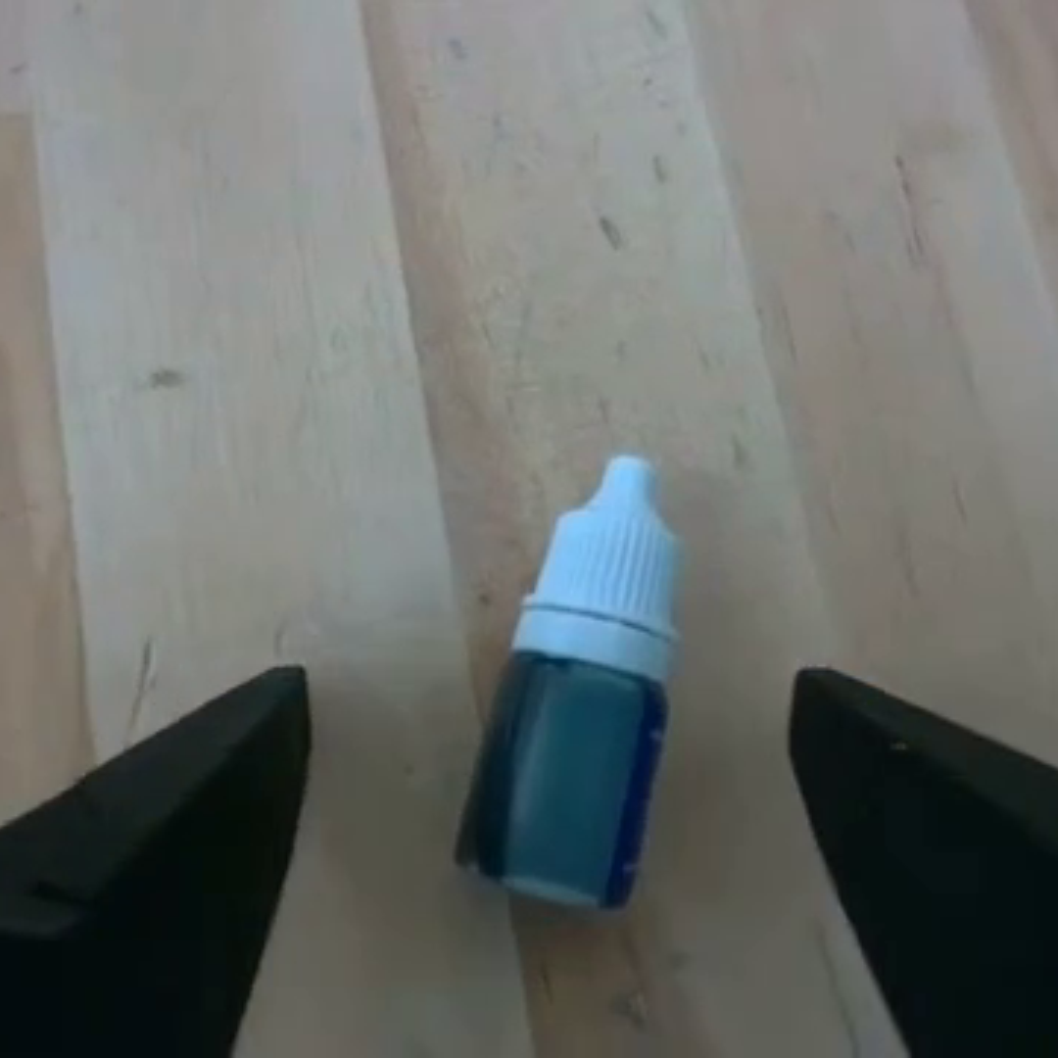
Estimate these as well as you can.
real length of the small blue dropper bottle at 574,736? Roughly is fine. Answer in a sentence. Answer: Measured end to end, the small blue dropper bottle at 574,736 is approximately 5cm.
